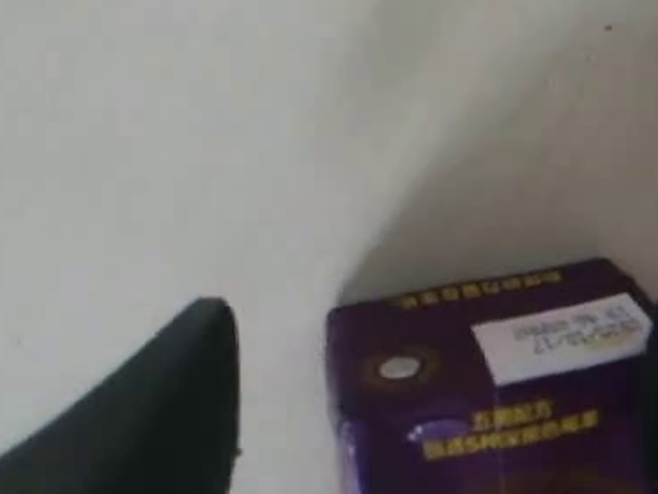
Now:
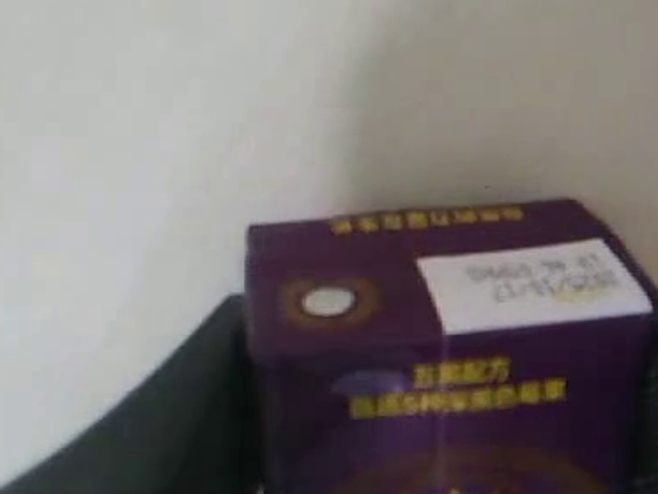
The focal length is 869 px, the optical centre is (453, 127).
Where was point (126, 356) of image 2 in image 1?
hidden
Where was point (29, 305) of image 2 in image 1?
hidden
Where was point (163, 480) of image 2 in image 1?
on the gripper
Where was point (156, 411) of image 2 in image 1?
on the gripper
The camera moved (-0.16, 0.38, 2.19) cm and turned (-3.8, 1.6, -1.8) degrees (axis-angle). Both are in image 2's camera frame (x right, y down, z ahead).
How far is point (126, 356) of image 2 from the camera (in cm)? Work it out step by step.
Match in image 1: hidden, so can't triangulate
Depth by eye ≈ 13.0 cm
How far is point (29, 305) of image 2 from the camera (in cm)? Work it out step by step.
Match in image 1: hidden, so can't triangulate
Depth by eye ≈ 12.3 cm
